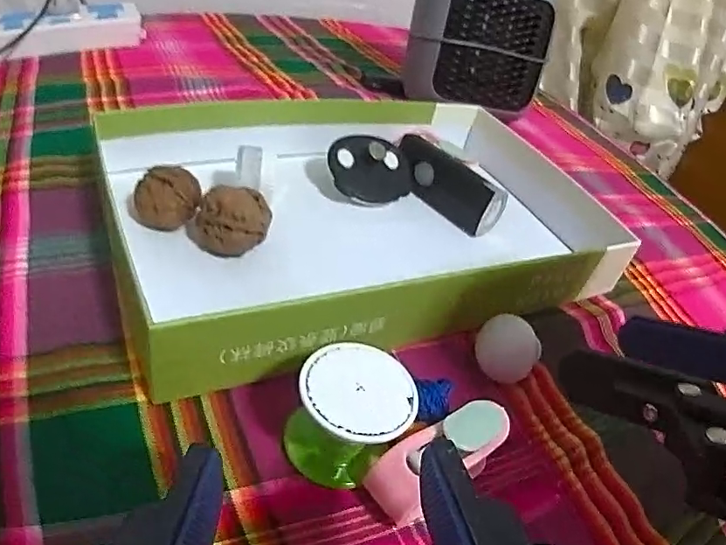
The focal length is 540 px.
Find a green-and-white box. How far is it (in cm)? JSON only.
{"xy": [373, 328], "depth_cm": 18.4}
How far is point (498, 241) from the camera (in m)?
0.272
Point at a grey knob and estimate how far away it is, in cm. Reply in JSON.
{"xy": [506, 346], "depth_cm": 19.0}
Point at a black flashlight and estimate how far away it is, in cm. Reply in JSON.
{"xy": [450, 182], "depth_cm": 26.8}
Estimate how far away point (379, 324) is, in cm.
18.3
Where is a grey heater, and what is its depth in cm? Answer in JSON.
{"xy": [478, 26], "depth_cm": 33.7}
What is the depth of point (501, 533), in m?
0.084
